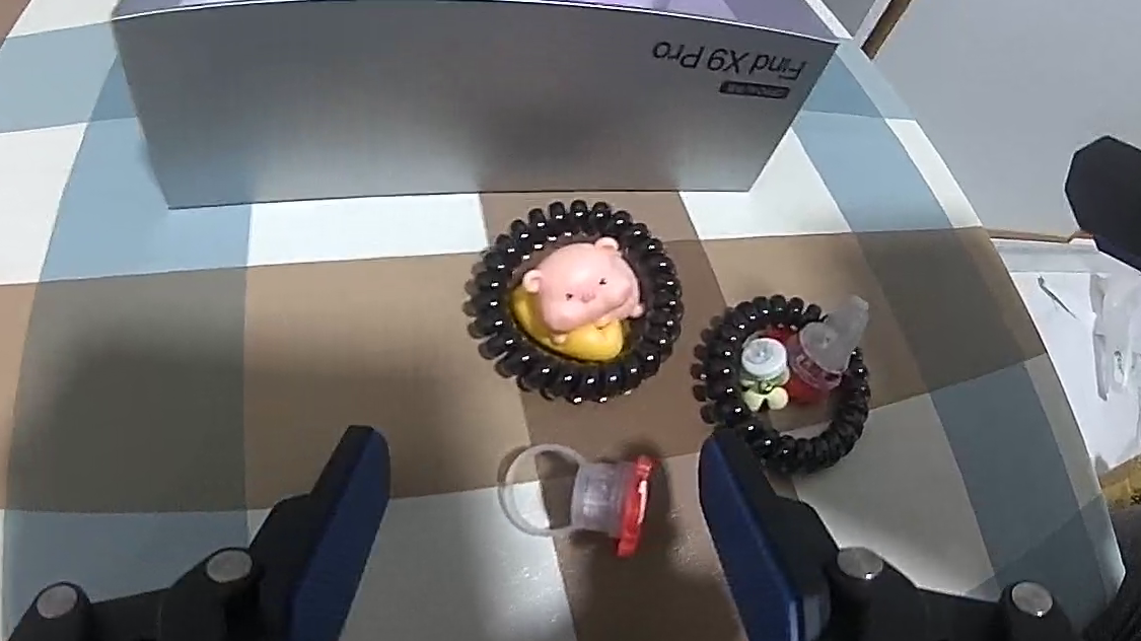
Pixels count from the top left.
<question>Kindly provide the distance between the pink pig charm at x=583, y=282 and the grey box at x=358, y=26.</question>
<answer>7.4 cm</answer>
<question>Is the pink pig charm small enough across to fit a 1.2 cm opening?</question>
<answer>no</answer>
